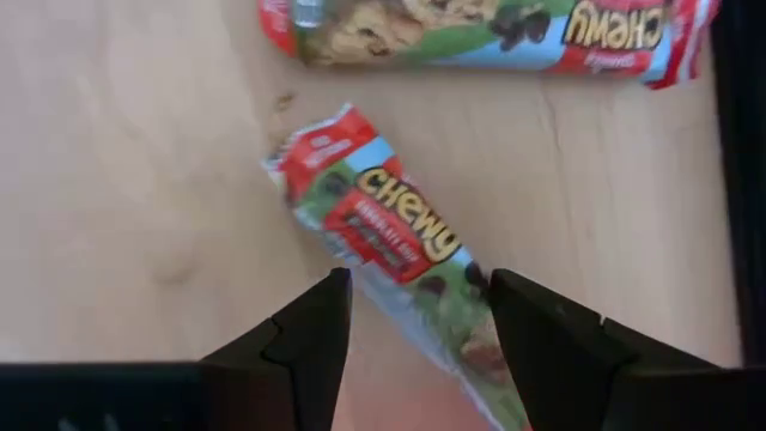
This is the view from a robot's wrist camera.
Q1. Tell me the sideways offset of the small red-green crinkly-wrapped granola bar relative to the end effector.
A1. Left 0.009 meters

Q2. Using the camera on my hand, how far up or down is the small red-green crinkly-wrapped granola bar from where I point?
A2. Up 0.011 meters

